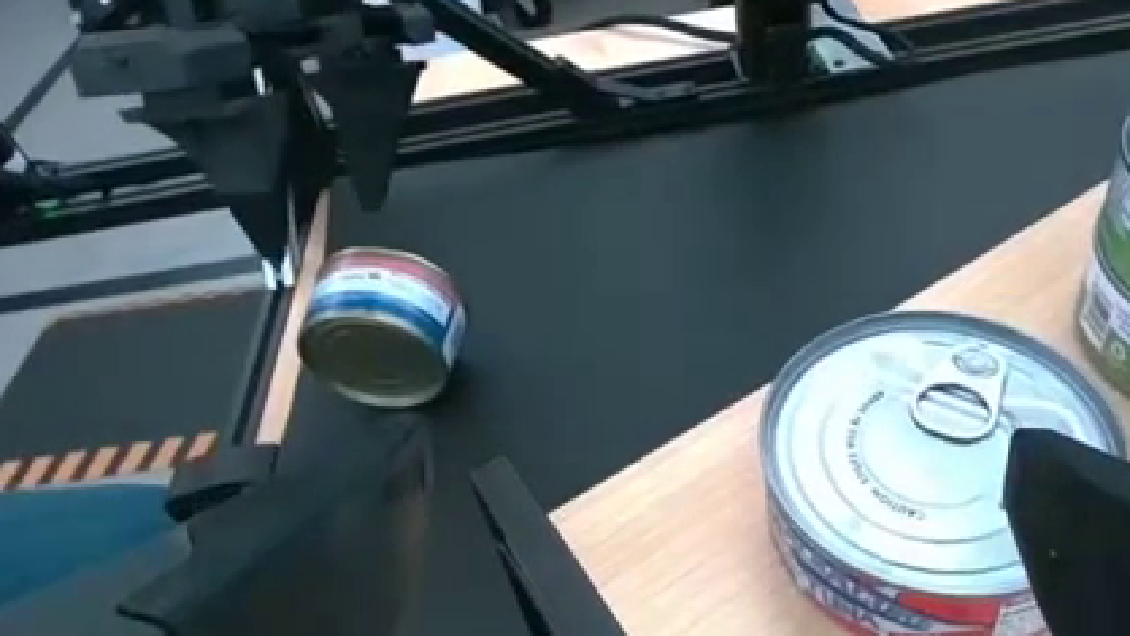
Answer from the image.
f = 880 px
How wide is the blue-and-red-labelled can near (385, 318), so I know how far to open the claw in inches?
3.0 inches.
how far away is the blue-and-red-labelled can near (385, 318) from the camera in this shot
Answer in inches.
17.1 inches.
